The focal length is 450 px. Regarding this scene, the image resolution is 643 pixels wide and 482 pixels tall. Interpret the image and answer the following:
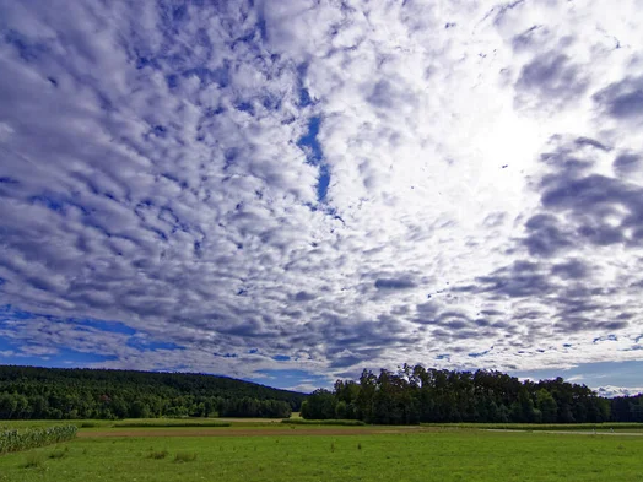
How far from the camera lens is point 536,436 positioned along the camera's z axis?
72.0 meters

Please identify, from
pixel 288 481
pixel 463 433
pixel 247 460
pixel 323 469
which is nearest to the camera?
pixel 288 481

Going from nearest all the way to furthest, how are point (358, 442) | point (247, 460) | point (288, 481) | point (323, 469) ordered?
point (288, 481)
point (323, 469)
point (247, 460)
point (358, 442)

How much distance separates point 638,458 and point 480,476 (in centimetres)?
1819

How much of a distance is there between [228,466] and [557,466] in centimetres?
2205

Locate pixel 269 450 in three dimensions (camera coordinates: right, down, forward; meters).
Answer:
(-5.11, 20.46, 43.87)

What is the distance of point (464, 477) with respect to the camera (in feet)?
85.1

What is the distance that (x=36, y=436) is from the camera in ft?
180

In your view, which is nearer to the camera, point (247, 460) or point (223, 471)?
point (223, 471)

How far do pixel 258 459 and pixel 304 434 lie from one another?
42.3 meters

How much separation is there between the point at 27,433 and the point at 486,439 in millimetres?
56148

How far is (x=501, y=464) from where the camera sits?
104 feet

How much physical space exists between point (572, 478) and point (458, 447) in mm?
21960

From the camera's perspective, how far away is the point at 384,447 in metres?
46.7

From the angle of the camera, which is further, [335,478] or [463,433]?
[463,433]

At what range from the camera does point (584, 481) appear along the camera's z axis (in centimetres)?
2435

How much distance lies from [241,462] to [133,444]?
91.8ft

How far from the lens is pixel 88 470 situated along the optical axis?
3003cm

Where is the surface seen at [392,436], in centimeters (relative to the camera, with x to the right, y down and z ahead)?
(1061, 2972, 6914)

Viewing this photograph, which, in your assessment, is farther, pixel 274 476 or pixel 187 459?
pixel 187 459

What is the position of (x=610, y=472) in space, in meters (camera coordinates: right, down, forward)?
(17.09, 13.81, 27.48)

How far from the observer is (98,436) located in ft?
239

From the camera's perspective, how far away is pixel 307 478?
25550mm
